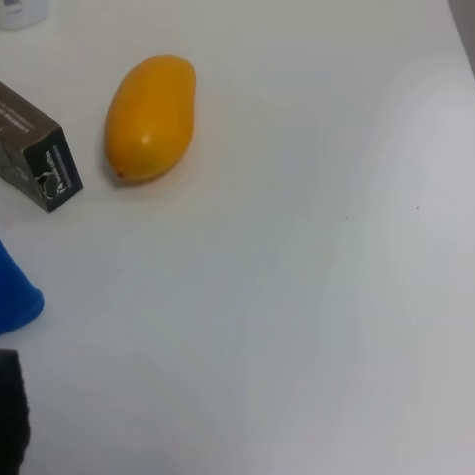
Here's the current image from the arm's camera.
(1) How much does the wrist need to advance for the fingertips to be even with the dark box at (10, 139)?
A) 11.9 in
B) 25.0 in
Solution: A
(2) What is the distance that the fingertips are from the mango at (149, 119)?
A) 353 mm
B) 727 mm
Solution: A
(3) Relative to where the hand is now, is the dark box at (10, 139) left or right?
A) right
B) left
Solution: B
